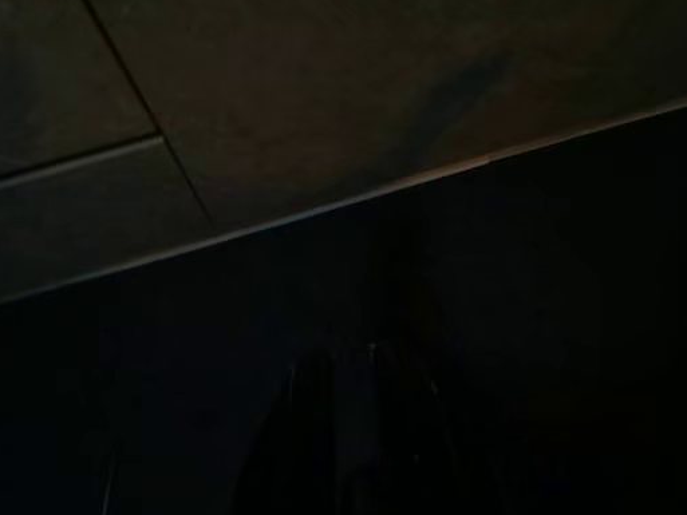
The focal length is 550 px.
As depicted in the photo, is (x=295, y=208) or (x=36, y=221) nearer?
(x=36, y=221)

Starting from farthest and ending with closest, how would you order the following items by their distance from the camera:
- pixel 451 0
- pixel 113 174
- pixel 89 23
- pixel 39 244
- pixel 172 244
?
pixel 172 244 → pixel 39 244 → pixel 113 174 → pixel 451 0 → pixel 89 23

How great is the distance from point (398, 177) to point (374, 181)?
0.04 m

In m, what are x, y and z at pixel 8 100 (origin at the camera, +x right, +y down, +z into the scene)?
(-0.199, -0.093, 0.309)

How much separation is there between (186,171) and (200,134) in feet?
0.21

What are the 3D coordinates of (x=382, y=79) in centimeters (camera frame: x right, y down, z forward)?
(3.0, -13.9, 42.5)

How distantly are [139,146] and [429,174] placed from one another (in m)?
0.40

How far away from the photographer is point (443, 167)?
0.69 metres

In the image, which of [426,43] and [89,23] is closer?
[89,23]

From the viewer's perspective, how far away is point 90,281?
2.228ft

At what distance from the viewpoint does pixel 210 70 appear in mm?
349

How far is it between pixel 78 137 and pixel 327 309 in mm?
388

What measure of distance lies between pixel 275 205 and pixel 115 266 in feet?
0.73

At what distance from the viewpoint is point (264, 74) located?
371 millimetres

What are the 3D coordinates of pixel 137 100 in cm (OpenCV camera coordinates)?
(-13.8, -10.4, 35.2)

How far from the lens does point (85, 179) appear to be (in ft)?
1.40

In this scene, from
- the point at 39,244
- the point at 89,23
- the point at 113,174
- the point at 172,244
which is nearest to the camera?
the point at 89,23

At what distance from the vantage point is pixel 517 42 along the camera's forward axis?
432mm

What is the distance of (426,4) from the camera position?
1.162 feet

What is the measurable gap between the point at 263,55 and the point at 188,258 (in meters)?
0.40

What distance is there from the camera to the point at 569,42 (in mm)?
459

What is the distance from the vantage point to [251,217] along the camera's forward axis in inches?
26.09

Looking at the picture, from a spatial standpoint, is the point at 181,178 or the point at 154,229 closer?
the point at 181,178
